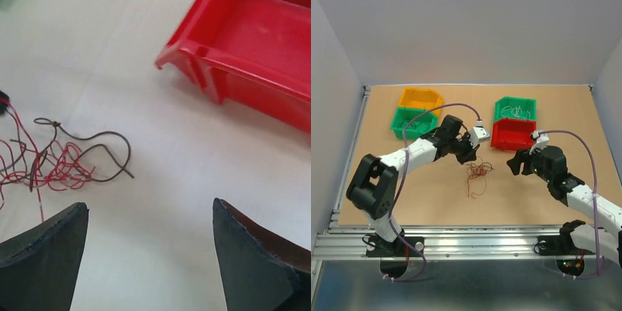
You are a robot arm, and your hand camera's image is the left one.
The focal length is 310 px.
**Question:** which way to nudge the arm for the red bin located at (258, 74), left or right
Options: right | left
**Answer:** right

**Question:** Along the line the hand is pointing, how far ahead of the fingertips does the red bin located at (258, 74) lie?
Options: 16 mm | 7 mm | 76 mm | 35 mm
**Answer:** 76 mm

